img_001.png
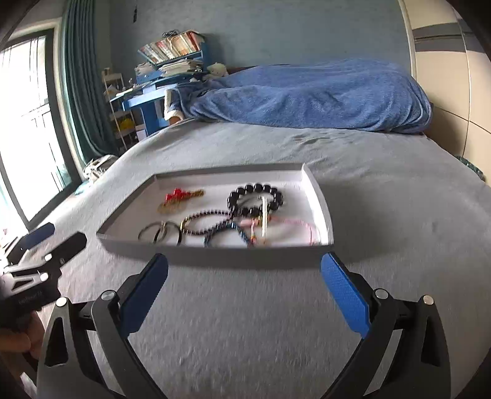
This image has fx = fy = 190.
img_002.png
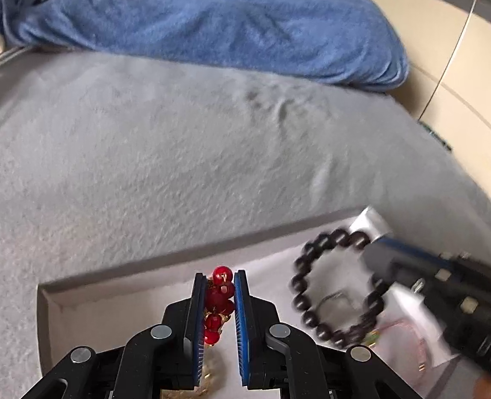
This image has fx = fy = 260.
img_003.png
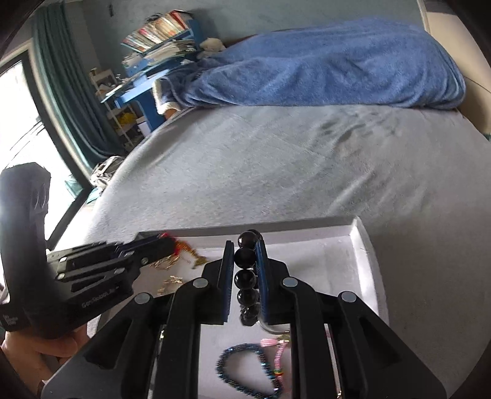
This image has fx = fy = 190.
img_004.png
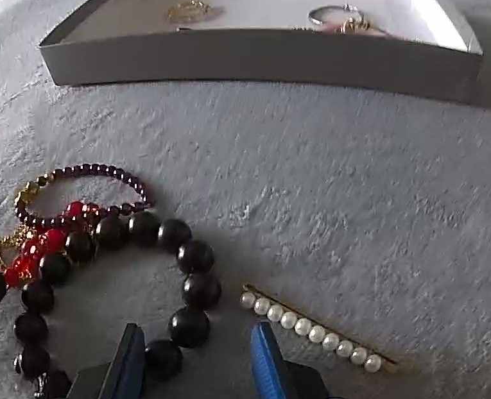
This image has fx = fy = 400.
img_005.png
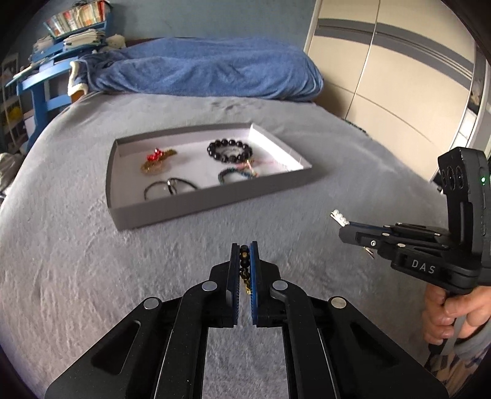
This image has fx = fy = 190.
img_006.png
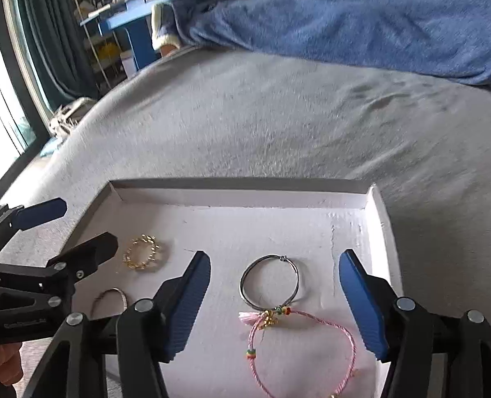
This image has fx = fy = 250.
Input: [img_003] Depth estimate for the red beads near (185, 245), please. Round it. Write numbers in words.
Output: Seven inches.
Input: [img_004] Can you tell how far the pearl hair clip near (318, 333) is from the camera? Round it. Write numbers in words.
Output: Five inches.
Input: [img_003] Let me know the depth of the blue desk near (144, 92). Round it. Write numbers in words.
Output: Forty-five inches.
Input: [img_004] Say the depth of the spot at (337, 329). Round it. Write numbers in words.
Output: Five inches.
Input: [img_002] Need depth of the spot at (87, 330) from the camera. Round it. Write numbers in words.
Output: Five inches.
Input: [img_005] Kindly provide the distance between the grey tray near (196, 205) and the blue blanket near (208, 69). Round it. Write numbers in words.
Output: Thirty-three inches.
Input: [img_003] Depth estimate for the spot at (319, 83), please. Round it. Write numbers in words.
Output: Twenty-one inches.
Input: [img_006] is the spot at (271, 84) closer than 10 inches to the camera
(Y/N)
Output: N.
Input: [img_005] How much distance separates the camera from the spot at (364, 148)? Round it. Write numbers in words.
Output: Twenty-two inches.
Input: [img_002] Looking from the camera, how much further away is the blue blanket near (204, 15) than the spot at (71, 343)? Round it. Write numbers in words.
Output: Seventeen inches.
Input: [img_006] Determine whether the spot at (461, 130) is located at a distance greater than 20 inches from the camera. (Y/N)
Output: N.
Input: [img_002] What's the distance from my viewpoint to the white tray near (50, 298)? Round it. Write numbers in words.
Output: Five inches.
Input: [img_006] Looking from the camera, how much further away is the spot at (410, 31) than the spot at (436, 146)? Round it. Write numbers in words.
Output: Eight inches.
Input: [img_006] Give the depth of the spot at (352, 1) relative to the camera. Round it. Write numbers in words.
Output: Twenty-one inches.
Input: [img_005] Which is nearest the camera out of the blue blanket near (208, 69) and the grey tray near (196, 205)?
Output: The grey tray.
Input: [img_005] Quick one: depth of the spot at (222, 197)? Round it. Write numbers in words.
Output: Nine inches.
